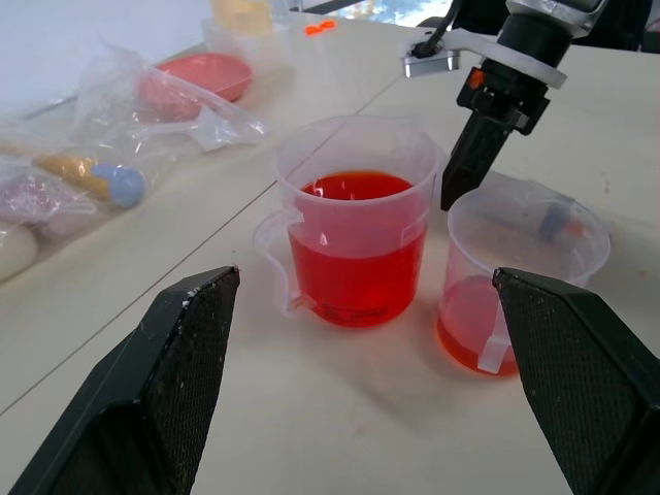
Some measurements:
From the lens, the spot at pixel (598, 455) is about 65 mm away.
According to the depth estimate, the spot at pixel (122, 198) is 361 mm from the camera.
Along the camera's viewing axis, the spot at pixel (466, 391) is 227 mm out.
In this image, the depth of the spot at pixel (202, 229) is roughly 349 mm.
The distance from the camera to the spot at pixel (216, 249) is 328 mm.
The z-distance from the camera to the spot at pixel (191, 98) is 430 mm.
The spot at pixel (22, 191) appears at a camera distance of 309 mm.
